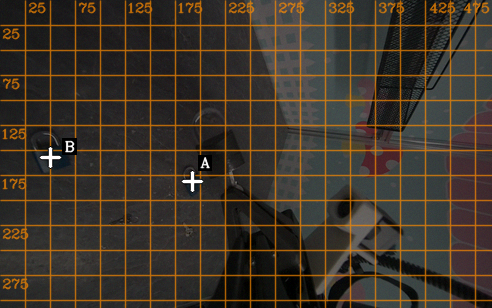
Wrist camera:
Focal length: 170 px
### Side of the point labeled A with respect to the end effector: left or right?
left

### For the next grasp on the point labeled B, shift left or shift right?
left

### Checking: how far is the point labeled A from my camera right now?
roughly 378 mm

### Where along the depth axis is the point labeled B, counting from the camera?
roughly 195 mm

